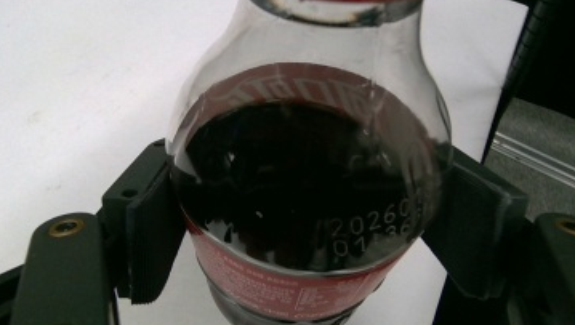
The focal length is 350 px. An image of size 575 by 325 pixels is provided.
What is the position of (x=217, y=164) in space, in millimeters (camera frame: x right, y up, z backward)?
(-15, 0, -71)

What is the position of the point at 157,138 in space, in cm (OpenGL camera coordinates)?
(-8.9, 1.6, -23.4)

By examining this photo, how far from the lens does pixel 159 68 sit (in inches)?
10.78

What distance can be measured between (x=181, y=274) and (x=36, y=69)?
0.678 ft

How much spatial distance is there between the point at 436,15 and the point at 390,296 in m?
0.30

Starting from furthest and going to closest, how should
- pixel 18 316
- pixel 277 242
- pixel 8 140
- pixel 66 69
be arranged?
1. pixel 66 69
2. pixel 8 140
3. pixel 277 242
4. pixel 18 316

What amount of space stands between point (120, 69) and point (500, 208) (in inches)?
10.80

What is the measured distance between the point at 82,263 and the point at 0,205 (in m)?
0.19

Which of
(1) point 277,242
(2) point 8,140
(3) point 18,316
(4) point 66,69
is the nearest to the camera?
(3) point 18,316

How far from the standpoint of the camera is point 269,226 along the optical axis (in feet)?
0.23

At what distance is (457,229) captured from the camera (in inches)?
3.52

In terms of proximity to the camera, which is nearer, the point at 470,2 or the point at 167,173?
the point at 167,173

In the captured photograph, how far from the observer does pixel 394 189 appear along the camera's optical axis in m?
0.07

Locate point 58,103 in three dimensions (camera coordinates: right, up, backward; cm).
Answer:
(-16.6, 4.3, -24.2)

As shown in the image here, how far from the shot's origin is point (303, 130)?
66 millimetres

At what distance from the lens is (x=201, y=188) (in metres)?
0.07

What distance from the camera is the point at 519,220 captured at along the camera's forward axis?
0.08 metres

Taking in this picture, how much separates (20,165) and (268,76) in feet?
0.73

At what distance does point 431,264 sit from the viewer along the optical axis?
20.2cm

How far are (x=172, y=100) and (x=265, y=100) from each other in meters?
0.21

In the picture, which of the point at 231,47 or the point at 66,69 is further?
the point at 66,69

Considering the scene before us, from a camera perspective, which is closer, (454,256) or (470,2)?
(454,256)

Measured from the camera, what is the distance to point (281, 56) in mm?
62
